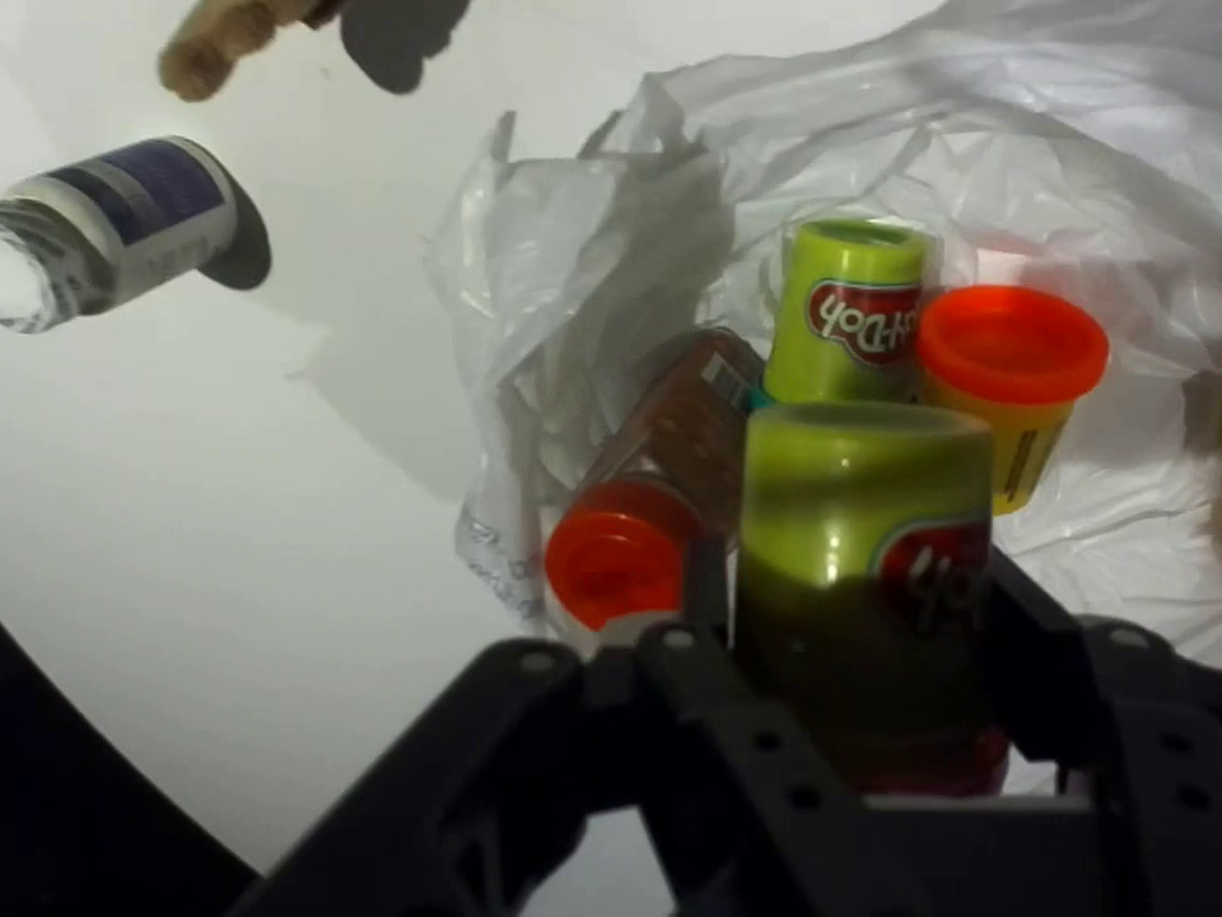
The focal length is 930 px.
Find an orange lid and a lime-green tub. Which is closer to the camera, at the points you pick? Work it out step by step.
Orange lid: at (1012, 344), depth ~ 25.5 cm
Lime-green tub: at (859, 490), depth ~ 13.5 cm
Comparison: 13.5 < 25.5
Closer: lime-green tub
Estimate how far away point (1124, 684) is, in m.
0.114
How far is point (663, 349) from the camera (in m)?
0.309
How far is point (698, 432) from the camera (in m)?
0.266
